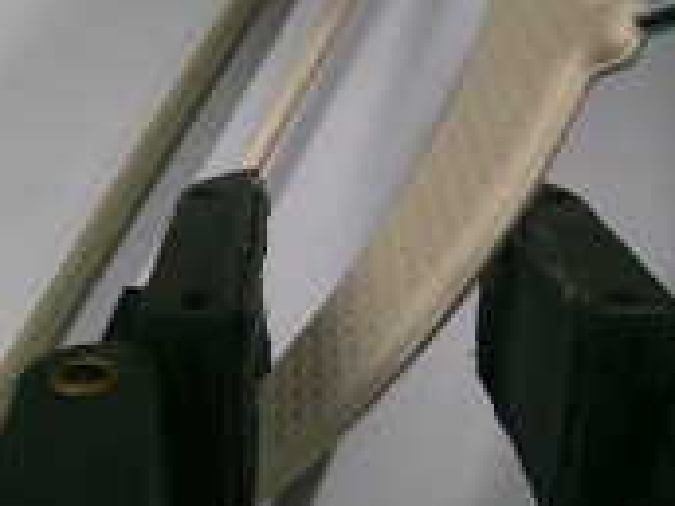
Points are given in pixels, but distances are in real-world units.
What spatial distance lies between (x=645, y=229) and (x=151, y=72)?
0.123m

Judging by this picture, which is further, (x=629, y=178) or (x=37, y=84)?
(x=37, y=84)

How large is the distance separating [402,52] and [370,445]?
0.322ft

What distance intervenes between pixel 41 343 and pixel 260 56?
87mm

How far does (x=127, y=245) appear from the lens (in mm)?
186

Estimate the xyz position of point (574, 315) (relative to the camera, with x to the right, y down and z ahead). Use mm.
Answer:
(21, 6, 78)

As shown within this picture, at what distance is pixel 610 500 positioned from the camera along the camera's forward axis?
0.082 meters

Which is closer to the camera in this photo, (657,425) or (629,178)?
(657,425)

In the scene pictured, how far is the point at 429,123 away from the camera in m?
0.194

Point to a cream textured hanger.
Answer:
(414,249)

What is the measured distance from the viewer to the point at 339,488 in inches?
6.02

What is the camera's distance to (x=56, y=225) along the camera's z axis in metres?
0.192

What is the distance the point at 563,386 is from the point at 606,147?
0.380ft

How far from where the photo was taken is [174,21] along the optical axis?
0.730 ft

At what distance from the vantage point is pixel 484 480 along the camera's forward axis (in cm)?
15.0

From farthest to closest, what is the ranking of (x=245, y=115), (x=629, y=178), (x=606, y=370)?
(x=245, y=115)
(x=629, y=178)
(x=606, y=370)

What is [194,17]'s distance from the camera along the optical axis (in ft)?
0.731

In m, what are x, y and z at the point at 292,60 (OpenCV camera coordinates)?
(-0.011, -0.047, 0.209)
